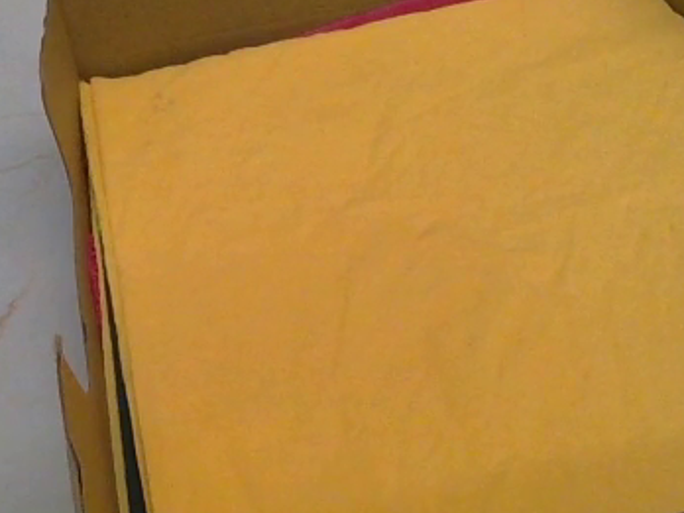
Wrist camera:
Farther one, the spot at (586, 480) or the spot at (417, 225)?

The spot at (417, 225).

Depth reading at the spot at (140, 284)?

0.194 m.

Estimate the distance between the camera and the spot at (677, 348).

0.181 m.

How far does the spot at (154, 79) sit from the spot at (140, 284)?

0.090 m.

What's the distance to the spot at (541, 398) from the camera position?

0.172 m.

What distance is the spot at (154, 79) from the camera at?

0.255 m.

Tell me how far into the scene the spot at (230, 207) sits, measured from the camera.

0.215 m.

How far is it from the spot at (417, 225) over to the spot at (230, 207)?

0.051 m.

